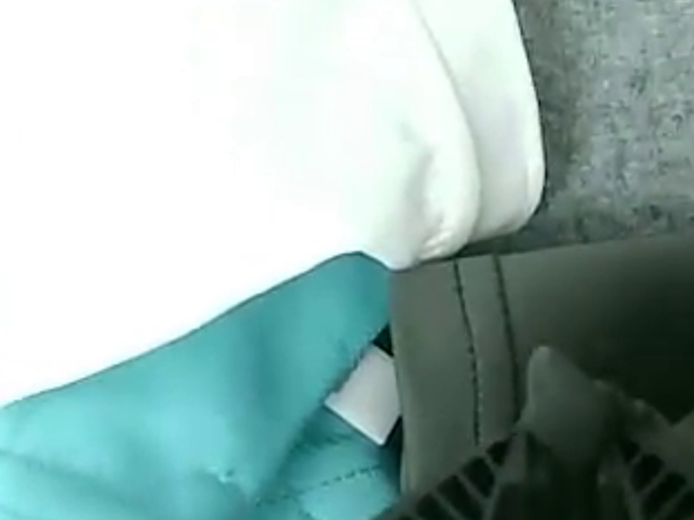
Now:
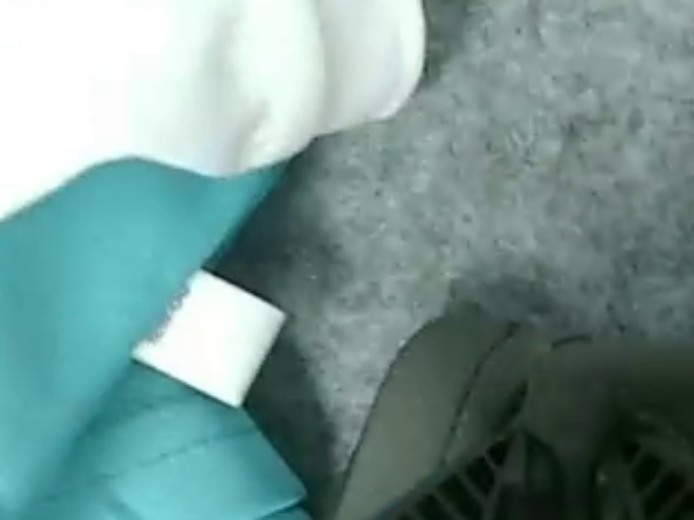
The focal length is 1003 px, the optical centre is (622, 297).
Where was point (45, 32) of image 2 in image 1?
[303, 167]
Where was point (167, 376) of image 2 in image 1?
[344, 420]
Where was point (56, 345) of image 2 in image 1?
[279, 387]
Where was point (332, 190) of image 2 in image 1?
hidden
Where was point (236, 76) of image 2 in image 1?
[422, 200]
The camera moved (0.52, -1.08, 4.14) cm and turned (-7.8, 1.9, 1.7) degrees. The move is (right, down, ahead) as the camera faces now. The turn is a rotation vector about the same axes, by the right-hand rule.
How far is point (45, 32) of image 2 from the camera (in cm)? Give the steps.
Same point in image 1: (303, 167)
Lens distortion: small
Corrected for the turn = (303, 167) rotated by (7.8, -1.9, -1.7) degrees = (251, 33)
Shift in x = 251 - 45 = 206 px
Pixels from centre = 251 - 622 = -371 px
Depth = (focal length × move right - pixels from centre × move ahead) / shift = (1003 × 0.52 - (-371) × 4.14) / 206 = (521.56 - (-1535.94)) / 206 = 2057.5 / 206 = 10.0 cm
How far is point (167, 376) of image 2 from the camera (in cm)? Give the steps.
Same point in image 1: (344, 420)
Lens distortion: small
Corrected for the turn = (344, 420) rotated by (7.8, -1.9, -1.7) degrees = (312, 292)
Shift in x = 312 - 167 = 145 px
Pixels from centre = 312 - 622 = -310 px
Depth = (focal length × move right - pixels from centre × move ahead) / shift = (1003 × 0.52 - (-310) × 4.14) / 145 = (521.56 - (-1283.4)) / 145 = 1804.96 / 145 = 12.4 cm
